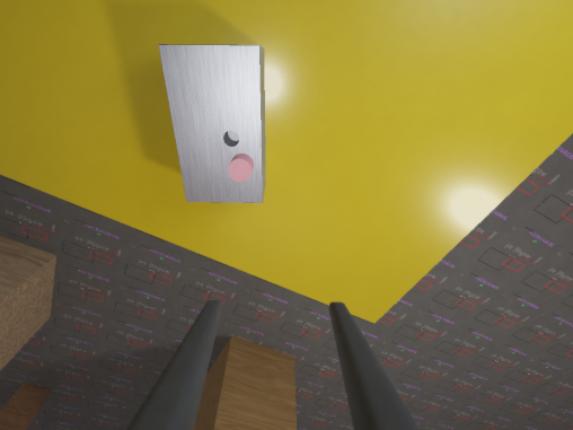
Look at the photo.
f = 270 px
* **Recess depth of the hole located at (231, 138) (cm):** 2.7
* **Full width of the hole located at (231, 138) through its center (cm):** 1.7
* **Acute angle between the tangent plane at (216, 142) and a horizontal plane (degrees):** 0
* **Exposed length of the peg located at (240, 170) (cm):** 2.0
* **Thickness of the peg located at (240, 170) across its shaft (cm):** 2.5
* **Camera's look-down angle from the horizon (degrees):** 62
